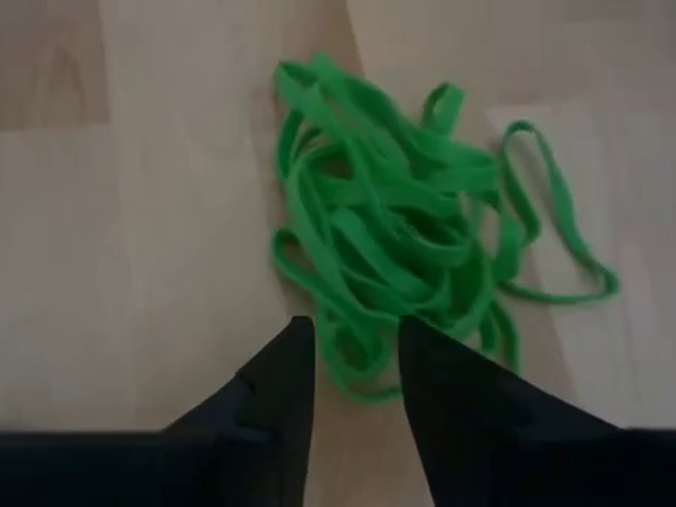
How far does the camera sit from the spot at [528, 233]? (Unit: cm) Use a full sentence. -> The spot at [528, 233] appears at a camera distance of 15.6cm.
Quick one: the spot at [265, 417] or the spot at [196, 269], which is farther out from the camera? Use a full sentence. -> Given the spot at [196, 269] and the spot at [265, 417], the farther one from the lens is the spot at [196, 269].
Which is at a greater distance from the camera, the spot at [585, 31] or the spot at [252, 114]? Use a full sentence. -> In this photo, of the spot at [585, 31] and the spot at [252, 114], the more distant one is the spot at [585, 31].
